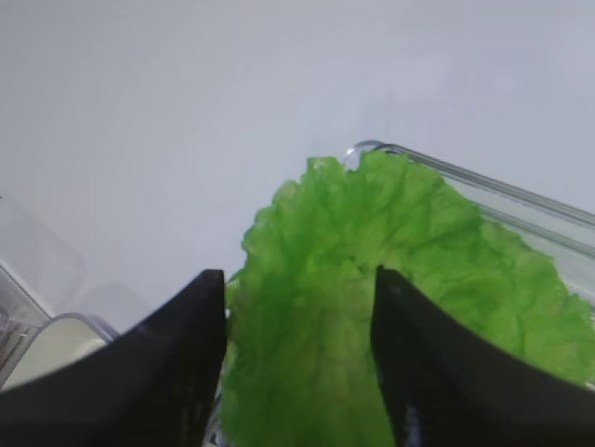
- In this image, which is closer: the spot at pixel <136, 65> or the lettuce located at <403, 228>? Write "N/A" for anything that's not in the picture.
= lettuce located at <403, 228>
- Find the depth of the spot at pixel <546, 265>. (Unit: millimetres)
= 167
